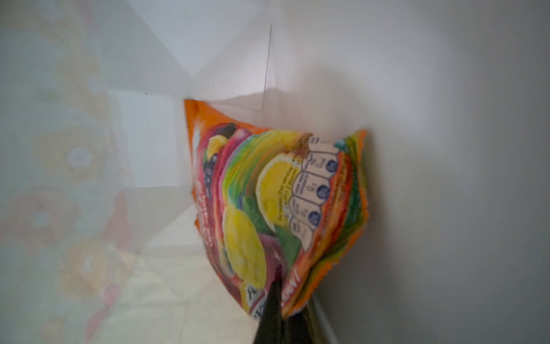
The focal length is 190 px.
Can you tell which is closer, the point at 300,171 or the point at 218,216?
the point at 300,171

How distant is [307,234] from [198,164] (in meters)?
0.083

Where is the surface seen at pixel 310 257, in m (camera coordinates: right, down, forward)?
(0.013, 0.028, 0.074)

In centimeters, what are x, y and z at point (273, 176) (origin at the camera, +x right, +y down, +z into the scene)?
(-0.2, -0.1, 8.6)

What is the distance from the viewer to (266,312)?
0.073 m

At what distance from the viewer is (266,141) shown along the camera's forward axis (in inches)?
3.79

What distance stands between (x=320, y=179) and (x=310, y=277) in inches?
1.43

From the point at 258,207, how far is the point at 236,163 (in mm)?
27

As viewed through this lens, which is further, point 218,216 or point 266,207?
point 218,216

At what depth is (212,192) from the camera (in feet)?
0.372

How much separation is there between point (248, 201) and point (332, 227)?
4.0 centimetres

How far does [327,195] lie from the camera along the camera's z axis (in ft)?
0.244

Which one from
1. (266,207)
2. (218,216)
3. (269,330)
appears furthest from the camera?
(218,216)

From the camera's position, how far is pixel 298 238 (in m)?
0.077

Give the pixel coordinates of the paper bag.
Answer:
(417, 89)

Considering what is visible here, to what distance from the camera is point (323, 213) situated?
7.4 cm

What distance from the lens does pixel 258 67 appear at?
0.431 feet

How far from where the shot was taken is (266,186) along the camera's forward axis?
0.087m
